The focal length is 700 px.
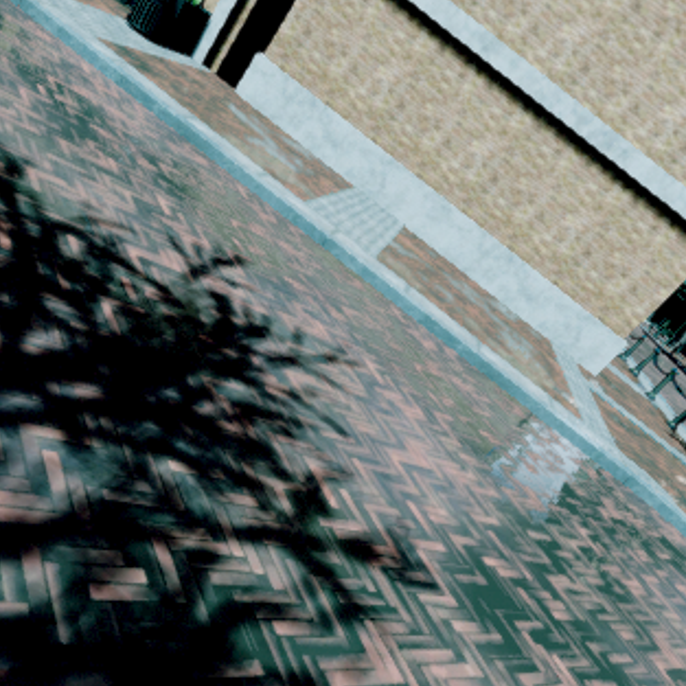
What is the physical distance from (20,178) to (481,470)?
4446mm

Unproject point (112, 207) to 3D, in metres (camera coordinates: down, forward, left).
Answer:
(-1.08, 5.72, 1.91)

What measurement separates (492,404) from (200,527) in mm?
5832

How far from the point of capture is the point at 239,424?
4.17 metres

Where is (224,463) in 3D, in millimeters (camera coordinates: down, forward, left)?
(669, 3708, 657)

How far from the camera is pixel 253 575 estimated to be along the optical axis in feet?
10.2

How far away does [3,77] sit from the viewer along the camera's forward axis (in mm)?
6571

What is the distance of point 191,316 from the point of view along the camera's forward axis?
4.99 m

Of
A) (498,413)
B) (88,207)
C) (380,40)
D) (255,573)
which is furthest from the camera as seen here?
(380,40)

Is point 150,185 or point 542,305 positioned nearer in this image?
point 150,185

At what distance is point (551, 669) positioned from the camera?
4223 mm

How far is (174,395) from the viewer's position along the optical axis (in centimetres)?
394

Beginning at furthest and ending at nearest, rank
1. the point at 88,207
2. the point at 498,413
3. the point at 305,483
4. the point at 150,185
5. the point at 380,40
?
the point at 380,40 → the point at 498,413 → the point at 150,185 → the point at 88,207 → the point at 305,483

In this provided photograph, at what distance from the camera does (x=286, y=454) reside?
13.9 feet

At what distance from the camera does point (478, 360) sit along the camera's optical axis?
9.43 m

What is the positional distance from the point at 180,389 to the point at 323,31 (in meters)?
12.2

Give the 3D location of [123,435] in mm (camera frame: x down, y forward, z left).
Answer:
(464, 3321, 1091)

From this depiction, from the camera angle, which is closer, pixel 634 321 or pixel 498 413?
pixel 498 413

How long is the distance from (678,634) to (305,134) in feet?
38.0

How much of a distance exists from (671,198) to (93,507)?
45.2ft

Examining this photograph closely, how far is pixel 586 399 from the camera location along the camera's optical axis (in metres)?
12.0

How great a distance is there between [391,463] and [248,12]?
12438mm

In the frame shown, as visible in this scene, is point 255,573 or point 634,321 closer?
point 255,573
